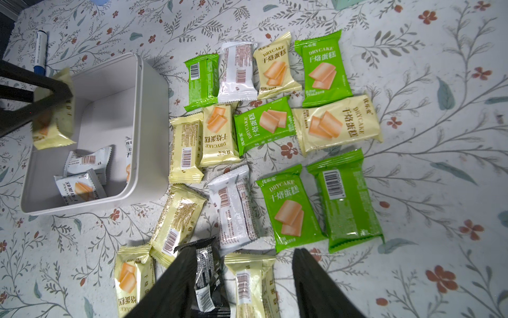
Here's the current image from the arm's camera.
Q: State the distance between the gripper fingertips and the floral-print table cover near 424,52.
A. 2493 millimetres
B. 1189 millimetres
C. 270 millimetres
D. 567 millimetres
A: C
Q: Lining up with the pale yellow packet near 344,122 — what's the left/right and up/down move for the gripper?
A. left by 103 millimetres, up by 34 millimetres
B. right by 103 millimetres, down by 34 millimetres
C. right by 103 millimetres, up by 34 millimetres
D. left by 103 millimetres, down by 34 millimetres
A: C
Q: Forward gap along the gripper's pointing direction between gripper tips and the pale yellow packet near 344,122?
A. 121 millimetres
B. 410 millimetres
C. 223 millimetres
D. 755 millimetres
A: A
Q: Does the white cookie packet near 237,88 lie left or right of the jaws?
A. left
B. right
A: A
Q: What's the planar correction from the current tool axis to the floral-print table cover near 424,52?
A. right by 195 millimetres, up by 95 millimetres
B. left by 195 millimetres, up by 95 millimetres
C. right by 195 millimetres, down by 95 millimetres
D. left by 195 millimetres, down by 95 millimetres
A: A
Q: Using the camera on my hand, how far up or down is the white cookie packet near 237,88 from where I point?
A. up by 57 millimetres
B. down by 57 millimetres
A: A
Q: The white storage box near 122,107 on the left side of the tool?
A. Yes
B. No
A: A
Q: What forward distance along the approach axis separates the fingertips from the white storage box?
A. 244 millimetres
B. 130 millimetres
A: A
